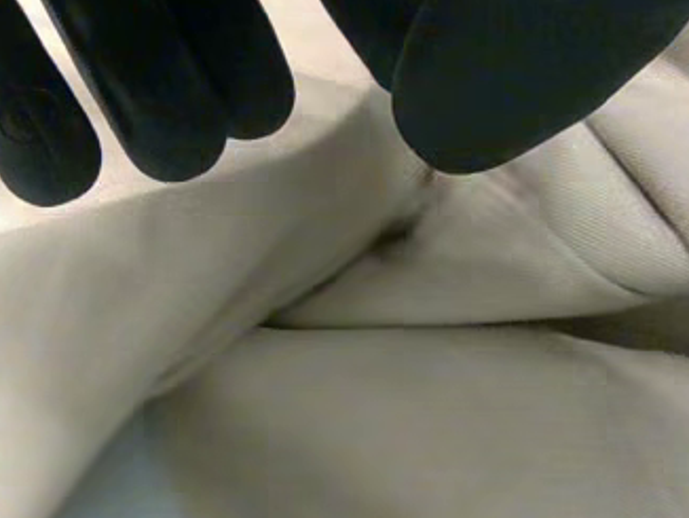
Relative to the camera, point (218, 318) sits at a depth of 17.8 cm.
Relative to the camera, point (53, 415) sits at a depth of 17.5 cm.
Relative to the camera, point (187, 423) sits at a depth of 17.3 cm.
